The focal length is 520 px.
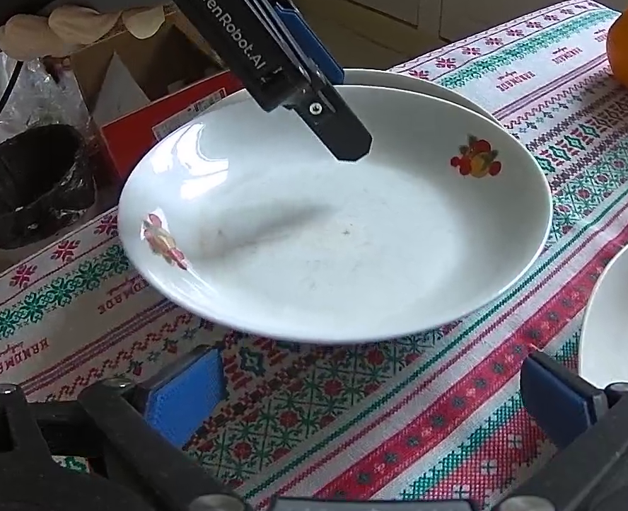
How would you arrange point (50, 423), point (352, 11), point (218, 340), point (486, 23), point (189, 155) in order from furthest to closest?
point (352, 11), point (486, 23), point (189, 155), point (218, 340), point (50, 423)

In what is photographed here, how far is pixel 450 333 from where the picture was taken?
0.717 feet

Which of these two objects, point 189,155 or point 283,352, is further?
point 189,155

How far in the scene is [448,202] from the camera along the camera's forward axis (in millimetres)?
221

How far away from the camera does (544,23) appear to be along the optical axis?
0.397m

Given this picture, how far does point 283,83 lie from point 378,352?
0.114 meters

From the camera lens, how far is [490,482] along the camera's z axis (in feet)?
0.573

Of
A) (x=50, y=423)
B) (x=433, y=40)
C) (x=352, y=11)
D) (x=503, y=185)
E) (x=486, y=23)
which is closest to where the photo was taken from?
(x=50, y=423)

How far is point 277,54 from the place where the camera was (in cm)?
16.7

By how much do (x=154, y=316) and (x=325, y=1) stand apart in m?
1.567

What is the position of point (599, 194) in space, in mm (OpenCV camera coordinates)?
(159, -34, 263)

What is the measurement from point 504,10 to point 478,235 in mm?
1113

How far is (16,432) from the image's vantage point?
72 millimetres

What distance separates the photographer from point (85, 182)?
797 millimetres

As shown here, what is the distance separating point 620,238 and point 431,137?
116 millimetres

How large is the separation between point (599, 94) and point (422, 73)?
0.432 feet

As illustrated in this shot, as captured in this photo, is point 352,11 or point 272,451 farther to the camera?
point 352,11

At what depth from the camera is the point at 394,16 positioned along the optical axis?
54.42 inches

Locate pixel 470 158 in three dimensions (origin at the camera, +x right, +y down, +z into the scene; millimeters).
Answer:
(67, -42, 218)

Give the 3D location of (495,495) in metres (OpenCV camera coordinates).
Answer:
(0.064, 0.089, 0.171)

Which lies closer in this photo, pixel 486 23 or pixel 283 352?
pixel 283 352

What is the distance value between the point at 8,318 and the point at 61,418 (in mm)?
187

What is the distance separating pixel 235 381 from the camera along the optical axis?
21.3 centimetres
